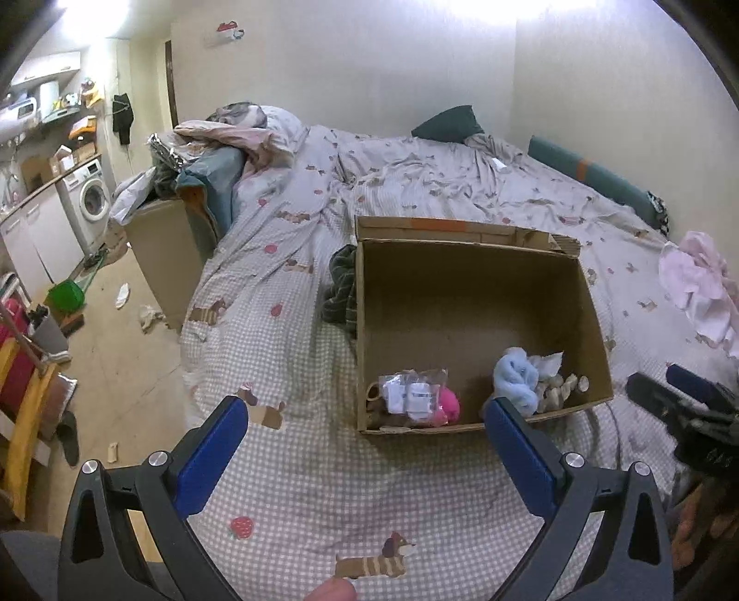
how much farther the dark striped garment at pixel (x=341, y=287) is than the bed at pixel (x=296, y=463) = 0.130 m
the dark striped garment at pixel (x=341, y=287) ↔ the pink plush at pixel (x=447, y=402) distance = 0.205 m
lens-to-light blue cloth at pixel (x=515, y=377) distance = 0.245 m
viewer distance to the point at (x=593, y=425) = 0.255 m
